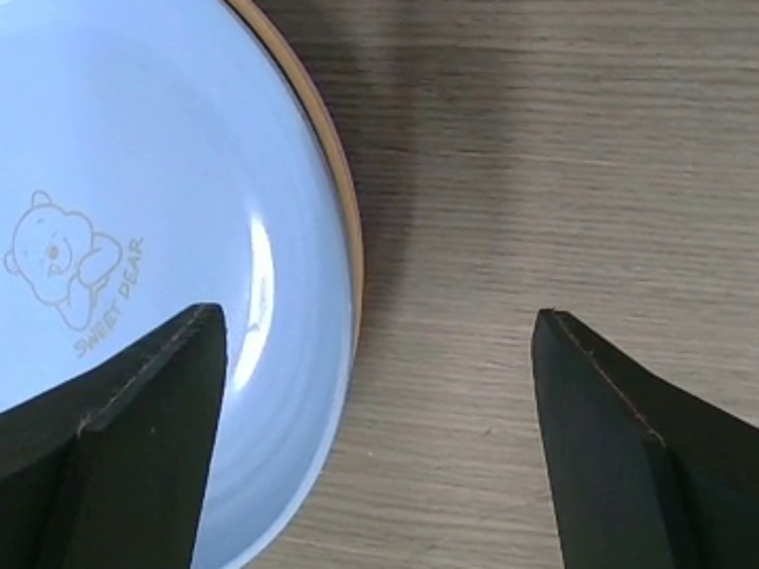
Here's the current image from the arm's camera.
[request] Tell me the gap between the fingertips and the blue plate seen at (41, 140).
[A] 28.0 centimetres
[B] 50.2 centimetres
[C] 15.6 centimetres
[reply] [C]
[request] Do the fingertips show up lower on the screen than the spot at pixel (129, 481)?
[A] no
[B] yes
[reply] [A]
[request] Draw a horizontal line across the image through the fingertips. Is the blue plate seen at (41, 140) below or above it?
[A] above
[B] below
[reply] [A]
